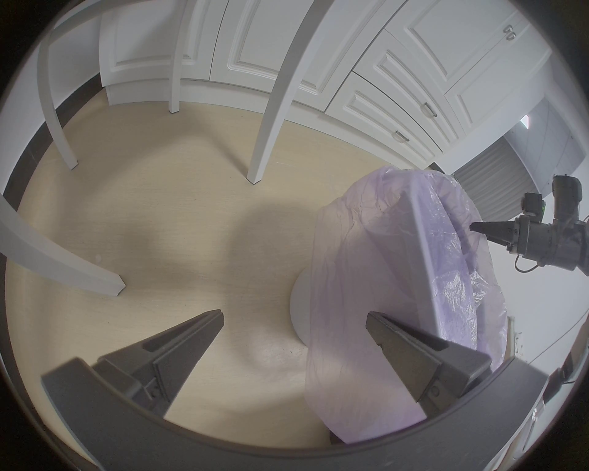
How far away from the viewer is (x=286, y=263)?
0.979 ft

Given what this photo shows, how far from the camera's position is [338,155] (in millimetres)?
552

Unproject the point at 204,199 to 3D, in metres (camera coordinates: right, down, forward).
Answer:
(-0.174, -0.071, 0.281)

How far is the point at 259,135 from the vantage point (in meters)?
0.243

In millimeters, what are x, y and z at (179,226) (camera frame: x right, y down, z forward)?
(-201, -16, 242)

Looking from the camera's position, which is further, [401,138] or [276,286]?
[401,138]

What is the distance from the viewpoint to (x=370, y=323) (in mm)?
86

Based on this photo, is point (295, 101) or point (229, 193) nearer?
point (229, 193)

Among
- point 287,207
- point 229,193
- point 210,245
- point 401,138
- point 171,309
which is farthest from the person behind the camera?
point 401,138

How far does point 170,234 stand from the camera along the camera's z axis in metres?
0.232

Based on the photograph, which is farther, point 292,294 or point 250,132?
point 250,132

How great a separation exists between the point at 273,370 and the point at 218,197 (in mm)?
331

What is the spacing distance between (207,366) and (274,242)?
24.3cm

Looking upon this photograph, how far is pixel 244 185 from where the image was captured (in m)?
0.332

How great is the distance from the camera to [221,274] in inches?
9.61

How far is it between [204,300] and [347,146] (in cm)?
74.3

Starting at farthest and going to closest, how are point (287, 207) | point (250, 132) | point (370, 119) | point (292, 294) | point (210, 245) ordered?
1. point (370, 119)
2. point (250, 132)
3. point (287, 207)
4. point (292, 294)
5. point (210, 245)

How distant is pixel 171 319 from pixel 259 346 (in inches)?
5.57

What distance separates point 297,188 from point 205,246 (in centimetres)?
25.5

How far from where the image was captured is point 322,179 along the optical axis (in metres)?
0.449

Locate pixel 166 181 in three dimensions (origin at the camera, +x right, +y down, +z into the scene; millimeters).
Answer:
(-259, -112, 260)

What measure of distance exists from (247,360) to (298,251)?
217 mm

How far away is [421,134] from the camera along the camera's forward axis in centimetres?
55.5
